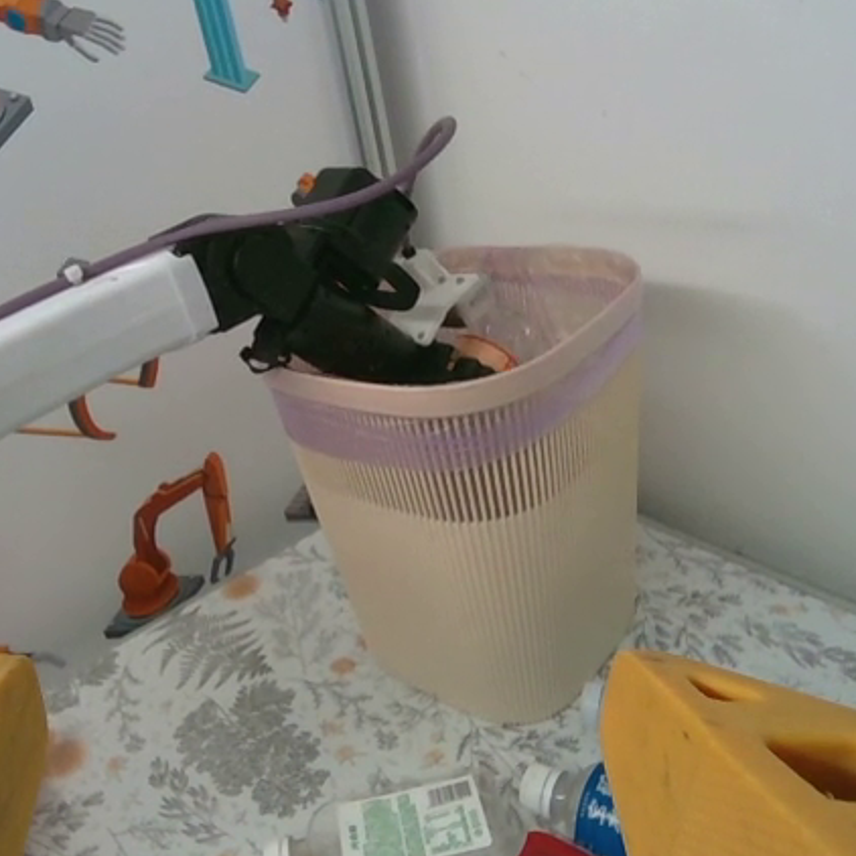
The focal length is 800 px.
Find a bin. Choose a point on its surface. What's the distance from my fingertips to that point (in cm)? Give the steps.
Where the fingertips would meet: pixel (323, 693), depth ≈ 9.4 cm
Bin: pixel (475, 504), depth ≈ 50.5 cm
Ahead = object depth - fingertip depth = 50.5 - 9.4 = 41.1 cm
Right of the fingertips ≈ 9.9 cm
Down from the fingertips ≈ 3.0 cm
Total distance = √(ahead² + right² + down²) = √(41.1² + 9.9² + 3.0²) = 42.4 cm
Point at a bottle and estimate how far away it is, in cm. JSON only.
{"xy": [441, 834], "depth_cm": 49.4}
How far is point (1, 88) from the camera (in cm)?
69.2
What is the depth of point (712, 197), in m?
0.648
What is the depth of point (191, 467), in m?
0.889
